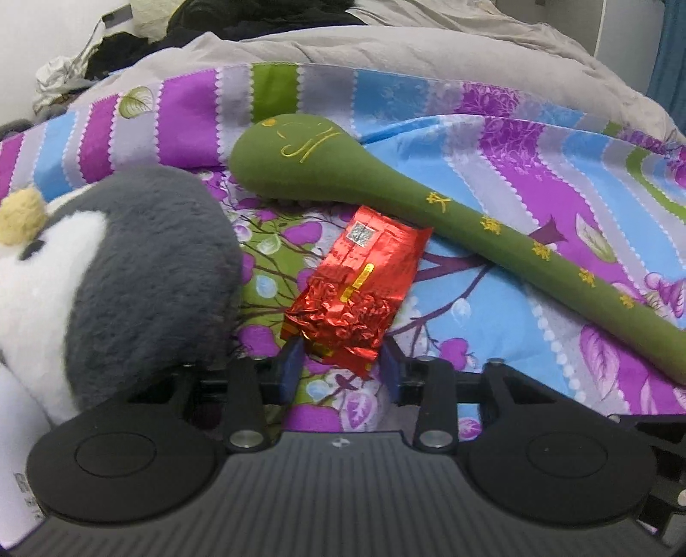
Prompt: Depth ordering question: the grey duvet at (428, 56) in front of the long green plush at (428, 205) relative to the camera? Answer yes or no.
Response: No

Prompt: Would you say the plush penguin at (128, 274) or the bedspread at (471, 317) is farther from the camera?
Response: The bedspread

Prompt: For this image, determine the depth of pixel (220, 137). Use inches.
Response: 10.9 inches

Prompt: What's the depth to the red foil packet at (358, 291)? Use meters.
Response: 0.159 meters

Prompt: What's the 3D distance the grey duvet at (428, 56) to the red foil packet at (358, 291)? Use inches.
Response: 11.5 inches

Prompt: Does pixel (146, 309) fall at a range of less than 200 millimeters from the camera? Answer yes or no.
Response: Yes

